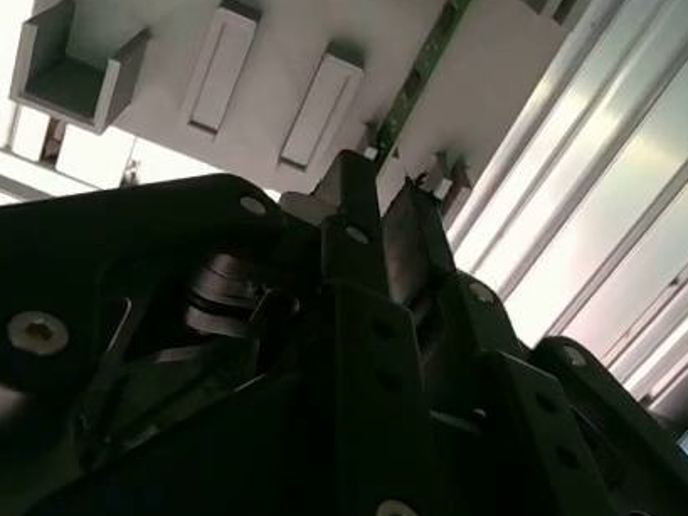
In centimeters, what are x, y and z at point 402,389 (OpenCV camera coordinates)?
(0.7, 1.6, 8.3)

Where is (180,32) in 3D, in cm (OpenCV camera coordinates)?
(-6.9, -9.6, 27.8)

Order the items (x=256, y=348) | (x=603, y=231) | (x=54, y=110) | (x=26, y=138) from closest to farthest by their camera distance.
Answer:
(x=256, y=348) < (x=54, y=110) < (x=26, y=138) < (x=603, y=231)

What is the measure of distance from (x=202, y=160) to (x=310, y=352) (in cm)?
23.3

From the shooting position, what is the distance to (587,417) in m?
0.109

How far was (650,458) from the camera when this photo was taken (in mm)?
102

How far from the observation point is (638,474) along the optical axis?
0.101 metres

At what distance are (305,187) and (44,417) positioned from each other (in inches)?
10.00

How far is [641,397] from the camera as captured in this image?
0.398m

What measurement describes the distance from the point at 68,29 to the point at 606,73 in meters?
0.234

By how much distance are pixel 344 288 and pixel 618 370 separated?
0.336 m

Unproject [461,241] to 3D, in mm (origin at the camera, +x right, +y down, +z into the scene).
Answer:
(60, -9, 343)

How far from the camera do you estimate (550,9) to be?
25.1 cm

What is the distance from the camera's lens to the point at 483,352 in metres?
0.104

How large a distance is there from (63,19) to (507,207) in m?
0.219

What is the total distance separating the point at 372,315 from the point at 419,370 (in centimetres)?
1.1

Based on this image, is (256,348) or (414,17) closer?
(256,348)

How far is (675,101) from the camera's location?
30.0cm

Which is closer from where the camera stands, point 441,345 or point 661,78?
point 441,345

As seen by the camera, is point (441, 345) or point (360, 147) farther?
point (360, 147)

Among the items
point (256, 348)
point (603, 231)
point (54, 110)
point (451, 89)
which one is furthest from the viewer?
point (603, 231)

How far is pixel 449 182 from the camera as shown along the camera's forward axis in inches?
11.40

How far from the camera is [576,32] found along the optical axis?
28.5cm
